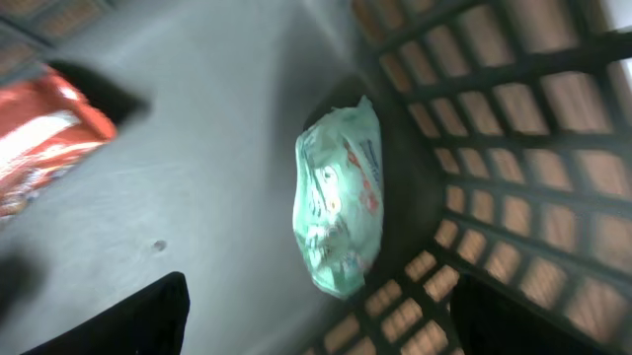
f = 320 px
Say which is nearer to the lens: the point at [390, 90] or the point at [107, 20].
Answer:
the point at [107, 20]
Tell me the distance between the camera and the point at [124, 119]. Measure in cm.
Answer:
17.9 centimetres
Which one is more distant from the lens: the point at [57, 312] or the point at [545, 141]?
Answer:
the point at [57, 312]
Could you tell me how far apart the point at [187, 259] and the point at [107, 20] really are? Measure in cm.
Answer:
14.0 centimetres
